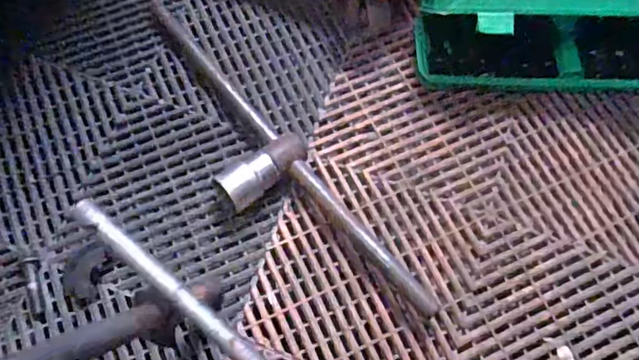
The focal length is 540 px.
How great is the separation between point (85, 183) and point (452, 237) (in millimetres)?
380

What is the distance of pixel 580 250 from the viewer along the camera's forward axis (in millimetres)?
563

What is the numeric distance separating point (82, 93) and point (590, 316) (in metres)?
0.58

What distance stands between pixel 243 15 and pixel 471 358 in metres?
0.45

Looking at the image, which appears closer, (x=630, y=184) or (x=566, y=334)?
(x=566, y=334)

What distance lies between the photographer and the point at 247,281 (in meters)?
0.53

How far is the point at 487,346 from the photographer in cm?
52.2

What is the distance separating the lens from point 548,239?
1.850 feet

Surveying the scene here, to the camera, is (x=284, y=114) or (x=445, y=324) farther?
(x=284, y=114)

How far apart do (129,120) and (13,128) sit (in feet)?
0.41

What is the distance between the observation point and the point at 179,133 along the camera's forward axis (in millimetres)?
579

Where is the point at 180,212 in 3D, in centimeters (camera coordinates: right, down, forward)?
(-14.3, 3.3, 54.9)

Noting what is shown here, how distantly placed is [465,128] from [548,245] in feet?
0.48

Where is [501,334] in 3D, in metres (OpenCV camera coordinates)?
(0.172, 0.146, 0.527)

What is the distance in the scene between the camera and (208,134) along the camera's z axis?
58.0 cm

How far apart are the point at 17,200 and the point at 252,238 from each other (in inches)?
9.65

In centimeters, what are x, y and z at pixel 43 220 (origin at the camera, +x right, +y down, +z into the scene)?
(-27.9, 4.1, 53.2)

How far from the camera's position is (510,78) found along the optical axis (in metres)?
0.62

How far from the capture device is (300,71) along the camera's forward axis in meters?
0.62

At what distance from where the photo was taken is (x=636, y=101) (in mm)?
628
